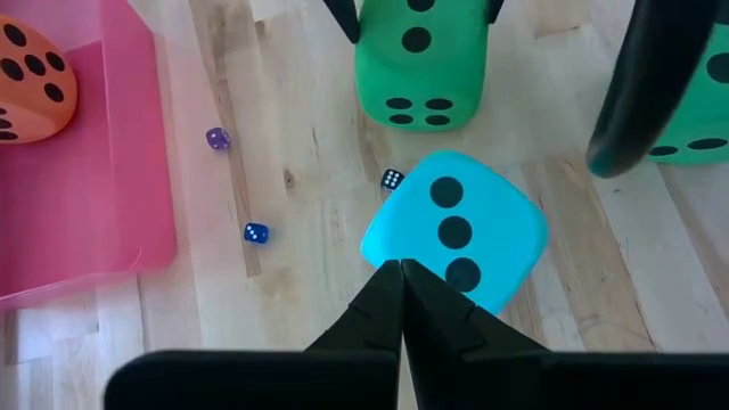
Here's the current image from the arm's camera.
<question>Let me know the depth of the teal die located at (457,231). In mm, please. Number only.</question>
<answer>186</answer>
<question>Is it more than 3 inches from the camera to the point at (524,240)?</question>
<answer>Yep</answer>
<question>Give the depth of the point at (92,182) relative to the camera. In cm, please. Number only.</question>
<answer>32.2</answer>
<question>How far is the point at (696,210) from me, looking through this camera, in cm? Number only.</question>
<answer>24.2</answer>
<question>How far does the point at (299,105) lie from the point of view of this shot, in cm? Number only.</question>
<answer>30.5</answer>
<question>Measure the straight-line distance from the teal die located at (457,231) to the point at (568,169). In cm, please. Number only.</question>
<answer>12.8</answer>
